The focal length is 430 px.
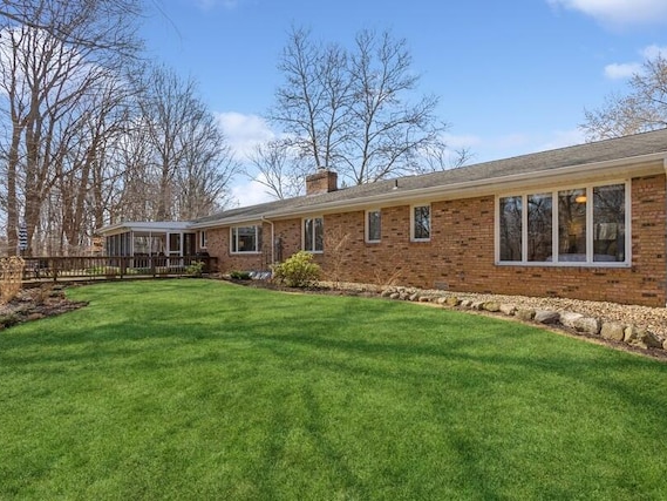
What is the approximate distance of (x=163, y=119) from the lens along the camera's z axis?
105 ft

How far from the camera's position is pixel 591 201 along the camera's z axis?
808 cm

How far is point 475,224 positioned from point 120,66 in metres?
7.88

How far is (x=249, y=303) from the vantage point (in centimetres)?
853

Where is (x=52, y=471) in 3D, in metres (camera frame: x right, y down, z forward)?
(-1.93, 1.51, 2.93)

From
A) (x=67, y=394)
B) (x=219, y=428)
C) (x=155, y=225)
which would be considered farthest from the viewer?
(x=155, y=225)

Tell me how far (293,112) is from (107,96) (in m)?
11.3

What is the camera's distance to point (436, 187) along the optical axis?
10.2m

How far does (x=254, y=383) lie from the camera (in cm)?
411

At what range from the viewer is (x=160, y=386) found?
4.18 metres

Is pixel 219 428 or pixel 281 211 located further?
pixel 281 211

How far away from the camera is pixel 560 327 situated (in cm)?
583

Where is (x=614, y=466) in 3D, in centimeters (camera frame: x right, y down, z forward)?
(178, 136, 271)

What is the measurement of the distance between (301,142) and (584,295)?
77.7ft

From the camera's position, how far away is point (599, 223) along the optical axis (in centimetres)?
798

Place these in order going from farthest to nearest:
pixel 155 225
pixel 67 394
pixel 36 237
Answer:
pixel 36 237 → pixel 155 225 → pixel 67 394

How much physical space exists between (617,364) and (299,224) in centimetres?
1209

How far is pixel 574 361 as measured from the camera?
14.3 feet

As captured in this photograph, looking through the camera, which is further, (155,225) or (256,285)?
(155,225)

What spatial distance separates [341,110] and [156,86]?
14663 millimetres

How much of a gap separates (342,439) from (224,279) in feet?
41.7

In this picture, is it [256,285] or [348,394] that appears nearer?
[348,394]

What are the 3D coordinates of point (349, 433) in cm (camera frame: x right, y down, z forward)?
(12, 136, 318)
